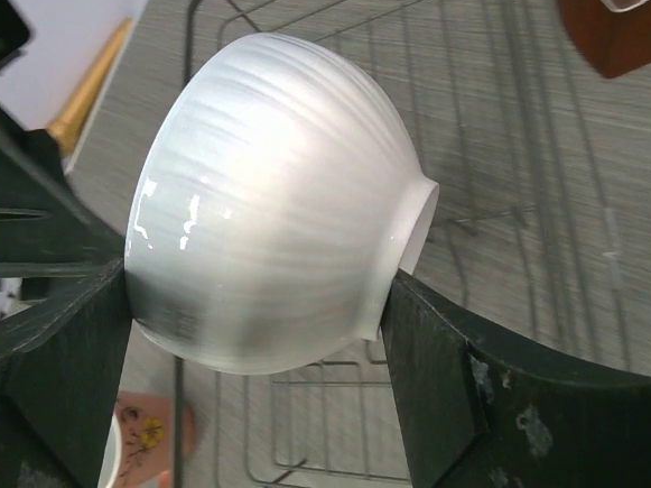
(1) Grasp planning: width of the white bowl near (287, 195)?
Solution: 0.080 meters
